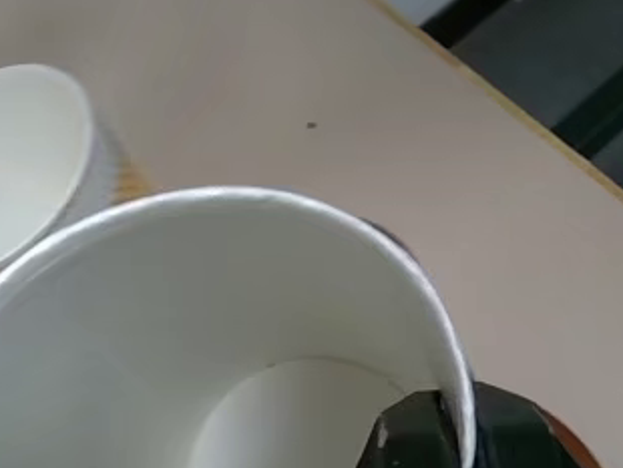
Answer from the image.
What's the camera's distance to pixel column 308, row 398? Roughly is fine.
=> 144 millimeters, roughly.
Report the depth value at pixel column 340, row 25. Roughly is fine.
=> Approximately 321 millimeters.
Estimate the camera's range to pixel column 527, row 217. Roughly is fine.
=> Close to 261 millimeters.
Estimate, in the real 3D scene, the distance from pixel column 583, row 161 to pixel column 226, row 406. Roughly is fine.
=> Estimated: 167 millimeters.
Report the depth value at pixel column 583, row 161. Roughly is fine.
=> 263 millimeters.
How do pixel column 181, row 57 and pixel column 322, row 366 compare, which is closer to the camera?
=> Pixel column 322, row 366.
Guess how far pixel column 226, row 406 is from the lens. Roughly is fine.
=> Around 147 millimeters.
